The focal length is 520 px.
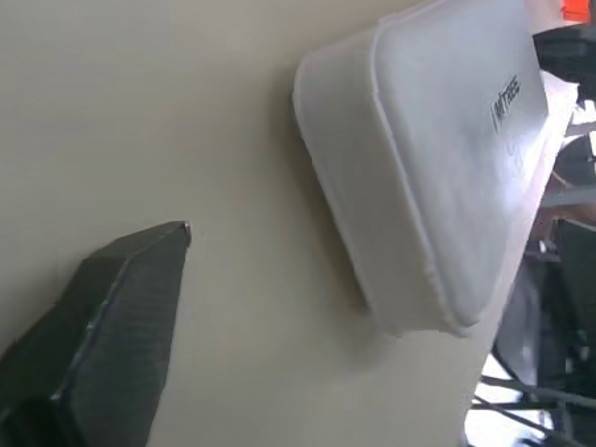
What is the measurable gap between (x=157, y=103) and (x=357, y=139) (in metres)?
0.042

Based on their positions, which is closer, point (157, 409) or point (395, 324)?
point (157, 409)

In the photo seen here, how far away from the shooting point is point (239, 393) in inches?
4.04

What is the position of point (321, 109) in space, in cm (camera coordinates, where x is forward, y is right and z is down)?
(11.4, 0.5, -2.5)

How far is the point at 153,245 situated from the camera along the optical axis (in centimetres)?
8.0

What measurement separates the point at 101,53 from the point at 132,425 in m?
0.061

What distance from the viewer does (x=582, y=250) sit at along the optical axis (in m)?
0.088

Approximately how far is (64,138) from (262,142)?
43mm

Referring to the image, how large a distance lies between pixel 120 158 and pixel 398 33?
2.55 inches

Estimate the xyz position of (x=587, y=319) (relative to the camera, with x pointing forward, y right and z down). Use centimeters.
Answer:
(8.4, 4.7, 1.6)

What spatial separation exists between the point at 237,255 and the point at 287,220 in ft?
0.056

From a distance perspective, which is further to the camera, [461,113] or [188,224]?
[461,113]

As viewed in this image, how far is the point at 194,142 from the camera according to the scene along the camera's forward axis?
0.102 metres

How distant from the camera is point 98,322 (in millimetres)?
63

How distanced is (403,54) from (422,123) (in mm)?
16

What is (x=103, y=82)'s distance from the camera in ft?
0.295

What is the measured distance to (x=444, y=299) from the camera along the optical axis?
120mm

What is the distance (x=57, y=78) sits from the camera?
3.30 inches

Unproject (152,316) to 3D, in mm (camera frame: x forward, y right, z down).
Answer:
(78, -21, 14)

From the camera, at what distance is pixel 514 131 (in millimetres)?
182

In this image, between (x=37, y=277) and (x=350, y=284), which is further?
(x=350, y=284)
